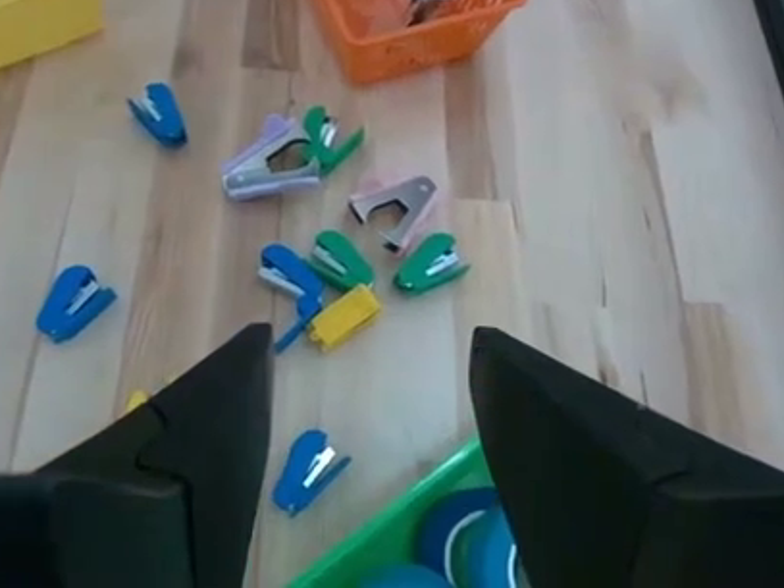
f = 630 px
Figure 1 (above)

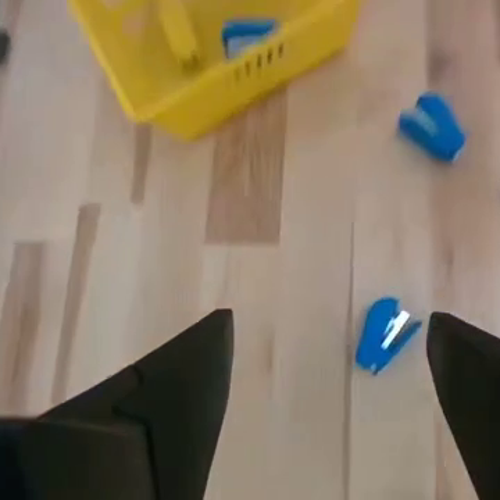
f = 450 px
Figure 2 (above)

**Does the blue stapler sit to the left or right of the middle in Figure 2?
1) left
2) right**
2) right

